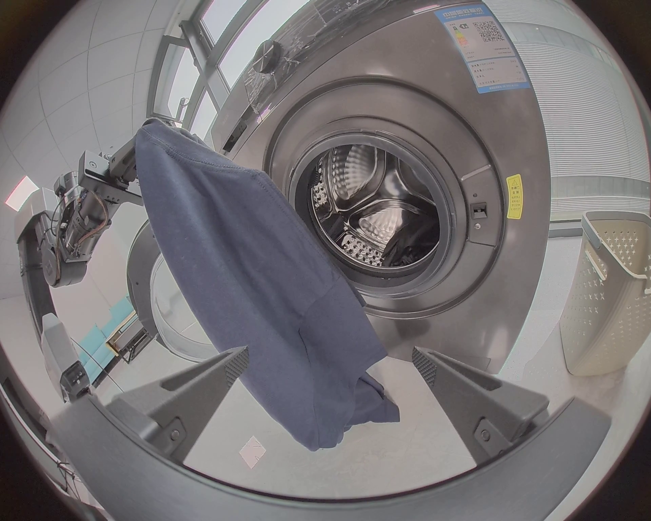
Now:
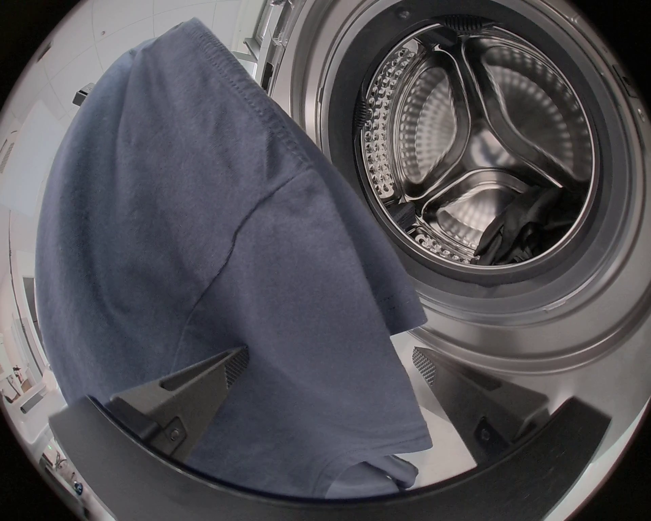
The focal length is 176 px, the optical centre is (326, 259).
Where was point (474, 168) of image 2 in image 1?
[385, 196]
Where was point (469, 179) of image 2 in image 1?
[382, 203]
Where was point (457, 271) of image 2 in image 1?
[372, 271]
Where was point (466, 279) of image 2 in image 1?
[377, 275]
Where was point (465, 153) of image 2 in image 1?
[380, 185]
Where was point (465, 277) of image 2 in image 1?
[376, 274]
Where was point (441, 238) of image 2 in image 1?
[363, 237]
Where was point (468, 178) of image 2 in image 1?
[381, 202]
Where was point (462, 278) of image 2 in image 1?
[374, 275]
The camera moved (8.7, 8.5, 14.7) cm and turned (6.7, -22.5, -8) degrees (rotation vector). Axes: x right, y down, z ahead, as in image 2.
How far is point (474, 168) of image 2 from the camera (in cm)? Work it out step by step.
Match in image 1: (385, 196)
Lens distortion: too large to triangulate
Depth ~ 27.6 cm
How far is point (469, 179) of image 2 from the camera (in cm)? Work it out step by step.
Match in image 1: (382, 203)
Lens distortion: too large to triangulate
Depth ~ 29.6 cm
